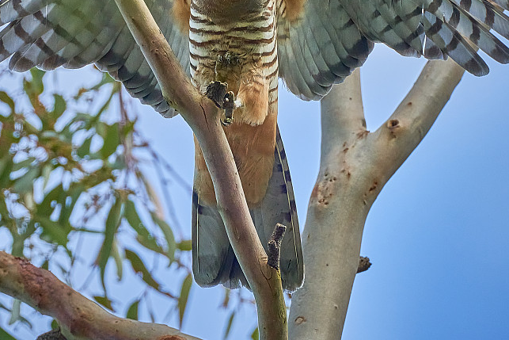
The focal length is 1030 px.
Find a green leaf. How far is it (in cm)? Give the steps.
Location: (109, 235)
Endpoints: (103, 288), (119, 197)
Size in the image = √((119 - 103)² + (288 - 197)²) = 92 px
Real size ≈ 12.8 cm
Distance = focal length · real size / size in the image = 1030 · 12.8 / 92 = 143.3 cm
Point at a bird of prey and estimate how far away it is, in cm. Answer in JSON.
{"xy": [242, 14], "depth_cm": 122.7}
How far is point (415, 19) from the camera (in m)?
1.269
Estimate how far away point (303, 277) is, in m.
1.215
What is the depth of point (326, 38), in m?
1.344
